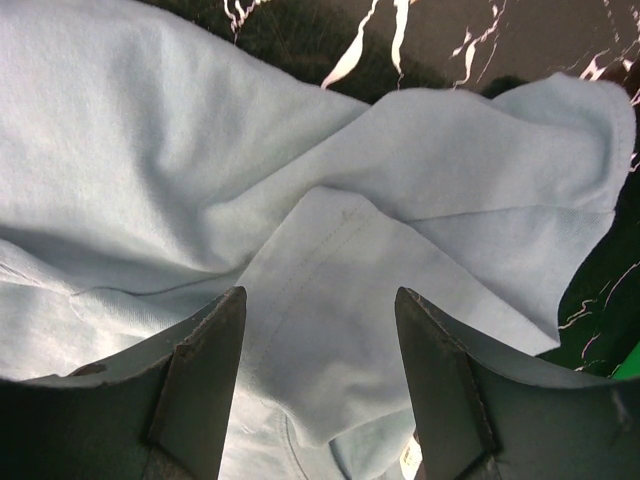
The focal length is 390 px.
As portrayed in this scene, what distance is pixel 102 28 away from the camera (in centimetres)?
12.8

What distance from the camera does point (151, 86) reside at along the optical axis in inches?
5.41

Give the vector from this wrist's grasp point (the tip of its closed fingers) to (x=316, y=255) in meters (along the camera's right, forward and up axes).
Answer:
(-0.001, 0.010, 0.015)

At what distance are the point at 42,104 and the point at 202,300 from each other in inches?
3.75

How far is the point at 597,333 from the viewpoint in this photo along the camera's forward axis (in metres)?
0.217

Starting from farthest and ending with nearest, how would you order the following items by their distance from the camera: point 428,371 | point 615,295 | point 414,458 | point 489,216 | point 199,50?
1. point 615,295
2. point 414,458
3. point 489,216
4. point 199,50
5. point 428,371

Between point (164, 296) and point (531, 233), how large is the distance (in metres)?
0.159

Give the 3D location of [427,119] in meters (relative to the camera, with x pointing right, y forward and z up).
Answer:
(0.039, 0.145, 0.046)

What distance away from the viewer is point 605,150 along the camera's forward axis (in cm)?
14.0

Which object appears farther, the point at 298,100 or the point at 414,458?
the point at 414,458

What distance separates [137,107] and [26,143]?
4.5 centimetres

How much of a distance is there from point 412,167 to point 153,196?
101 mm

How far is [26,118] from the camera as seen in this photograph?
13.7 cm

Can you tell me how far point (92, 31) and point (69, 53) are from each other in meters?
0.010

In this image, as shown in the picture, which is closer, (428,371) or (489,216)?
(428,371)

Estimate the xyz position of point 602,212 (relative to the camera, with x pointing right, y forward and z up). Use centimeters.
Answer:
(10.5, 14.6, 1.2)

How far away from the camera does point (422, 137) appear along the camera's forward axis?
14.7cm

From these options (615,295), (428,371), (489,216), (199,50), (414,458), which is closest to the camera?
(428,371)

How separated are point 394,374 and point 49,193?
159 mm

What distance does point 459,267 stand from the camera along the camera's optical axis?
0.523 feet

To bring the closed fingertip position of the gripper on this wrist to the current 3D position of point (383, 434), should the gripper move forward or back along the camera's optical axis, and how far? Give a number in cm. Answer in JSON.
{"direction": "forward", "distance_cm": 4.7}

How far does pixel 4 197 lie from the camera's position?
15.3 cm

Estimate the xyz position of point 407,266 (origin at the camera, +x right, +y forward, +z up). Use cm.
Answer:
(3.4, 16.1, -0.9)

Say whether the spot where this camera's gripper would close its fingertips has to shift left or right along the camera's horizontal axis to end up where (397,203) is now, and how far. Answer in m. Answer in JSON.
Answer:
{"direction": "right", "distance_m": 0.031}

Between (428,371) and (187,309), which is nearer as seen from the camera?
(428,371)

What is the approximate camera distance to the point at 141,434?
6.5 cm

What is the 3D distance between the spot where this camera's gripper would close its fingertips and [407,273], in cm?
3.9
